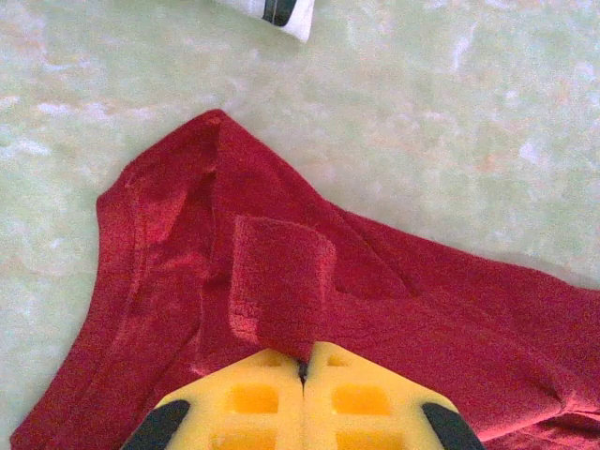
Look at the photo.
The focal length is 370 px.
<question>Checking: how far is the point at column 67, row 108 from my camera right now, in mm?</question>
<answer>212</answer>
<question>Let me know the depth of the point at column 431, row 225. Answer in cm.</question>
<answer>27.7</answer>
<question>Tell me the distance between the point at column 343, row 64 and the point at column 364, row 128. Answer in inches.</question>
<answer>1.8</answer>
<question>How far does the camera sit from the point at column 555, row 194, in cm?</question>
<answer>30.5</answer>
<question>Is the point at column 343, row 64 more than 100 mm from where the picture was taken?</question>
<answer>Yes.</answer>
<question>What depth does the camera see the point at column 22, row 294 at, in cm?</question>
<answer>21.2</answer>
